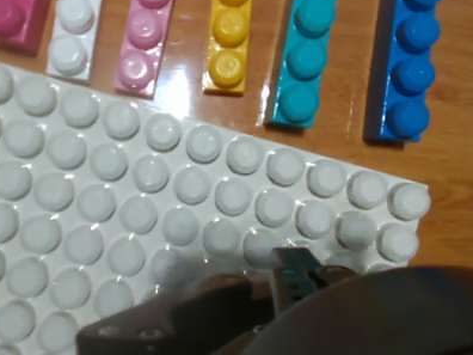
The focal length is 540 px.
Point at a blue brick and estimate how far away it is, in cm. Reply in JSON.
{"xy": [401, 80], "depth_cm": 38.8}
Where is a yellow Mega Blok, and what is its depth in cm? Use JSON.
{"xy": [223, 80], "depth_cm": 39.8}
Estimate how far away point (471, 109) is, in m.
0.444
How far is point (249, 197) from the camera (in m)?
0.399
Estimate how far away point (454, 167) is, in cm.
44.0
